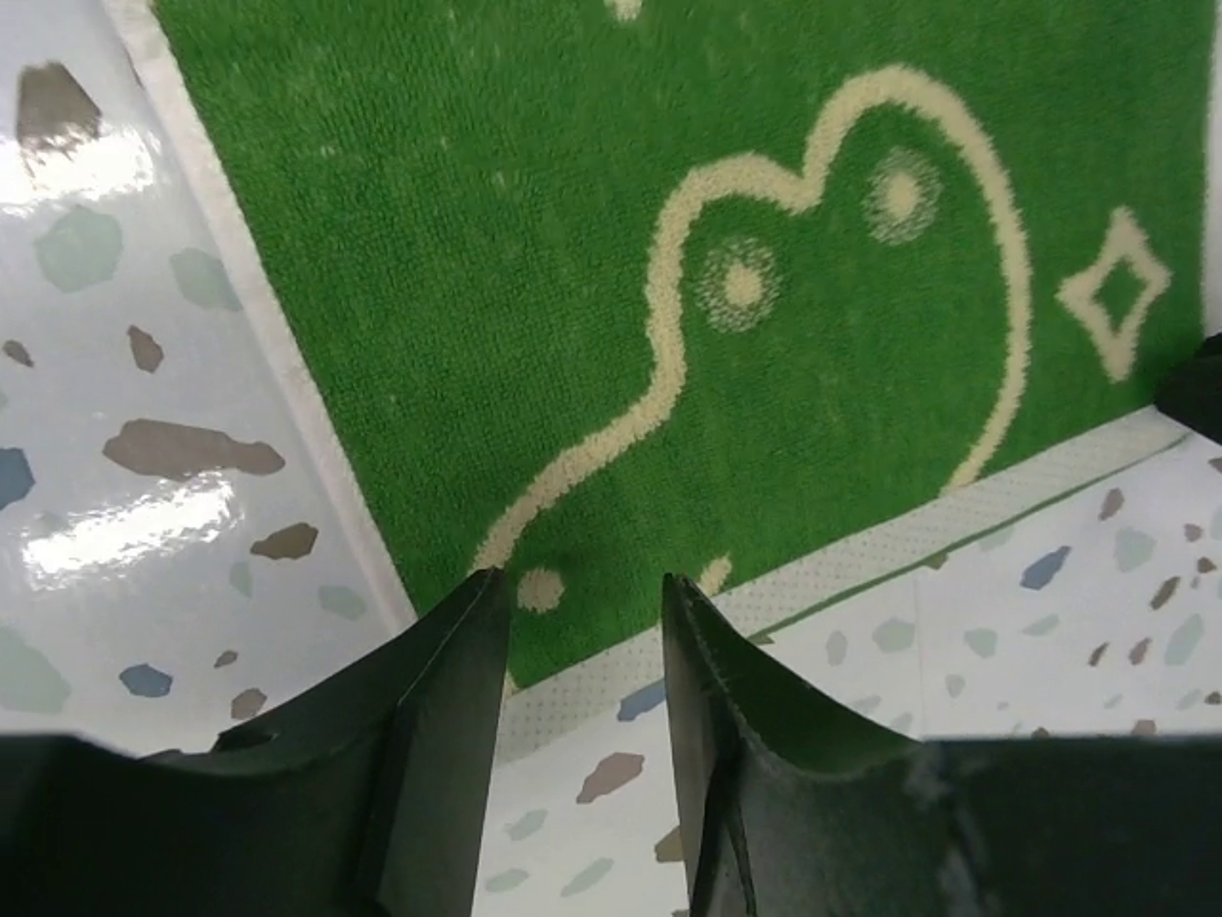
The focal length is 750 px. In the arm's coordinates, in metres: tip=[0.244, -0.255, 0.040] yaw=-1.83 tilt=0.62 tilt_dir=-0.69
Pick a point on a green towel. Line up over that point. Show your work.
Green towel: pixel (655, 285)
Where the gripper would land: (554, 541)
Gap right in the image ≈ 0.023 m
Gap up in the image ≈ 0.058 m
Image right, in the arm's axes = (cos(yaw), sin(yaw)) = (cos(-1.83), sin(-1.83)) = (-0.256, -0.967)
Image up, in the arm's axes = (-sin(yaw), cos(yaw)) = (0.967, -0.256)
Move = gap right * image right + gap up * image up = 0.023 * (-0.256, -0.967) + 0.058 * (0.967, -0.256) = (0.050, -0.037) m
New position = tip + move = (0.244, -0.255) + (0.050, -0.037) = (0.294, -0.292) m
Distance to move = sqrt(0.050^2 + (-0.037)^2) = 0.062 m
Lined up before the move (within 0.02 m)? 0.062 >= 0.02, so no
